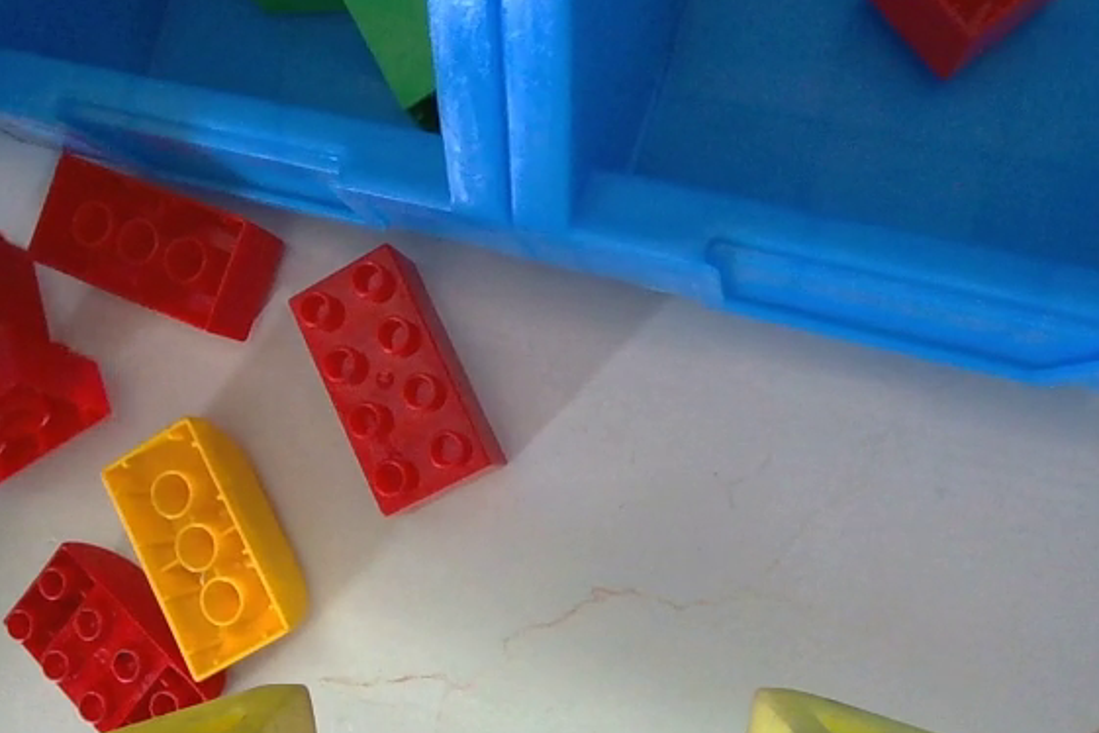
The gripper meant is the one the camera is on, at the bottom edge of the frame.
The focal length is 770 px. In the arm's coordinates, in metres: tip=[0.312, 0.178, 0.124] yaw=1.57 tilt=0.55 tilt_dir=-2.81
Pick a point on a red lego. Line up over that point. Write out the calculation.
Red lego: at (956, 10)
Going straight down, the gripper lands at: (612, 597)
Gap right in the image ≈ 0.076 m
Gap up in the image ≈ 0.132 m
Image right, in the arm's axes = (cos(yaw), sin(yaw)) = (cos(1.57), sin(1.57)) = (0.001, 1.000)
Image up, in the arm's axes = (-sin(yaw), cos(yaw)) = (-1.000, 0.001)
Move = gap right × image right + gap up × image up = 0.076 × (0.001, 1.000) + 0.132 × (-1.000, 0.001) = (-0.132, 0.076) m
Target = tip + move = (0.312, 0.178) + (-0.132, 0.076) = (0.180, 0.254) m
Distance to move = √((-0.132)² + 0.076²) = 0.152 m
Lined up before the move (within 0.02 m)? 0.152 ≥ 0.02, so no
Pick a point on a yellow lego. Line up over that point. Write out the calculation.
Yellow lego: at (206, 547)
Going straight down, the gripper lands at: (612, 597)
Gap right in the image ≈ -0.107 m
Gap up in the image ≈ 0.012 m
Image right, in the arm's axes = (cos(yaw), sin(yaw)) = (cos(1.57), sin(1.57)) = (0.001, 1.000)
Image up, in the arm's axes = (-sin(yaw), cos(yaw)) = (-1.000, 0.001)
Move = gap right × image right + gap up × image up = -0.107 × (0.001, 1.000) + 0.012 × (-1.000, 0.001) = (-0.012, -0.107) m
Target = tip + move = (0.312, 0.178) + (-0.012, -0.107) = (0.300, 0.071) m
Distance to move = √((-0.012)² + (-0.107)²) = 0.108 m
Lined up before the move (within 0.02 m)? 0.108 ≥ 0.02, so no
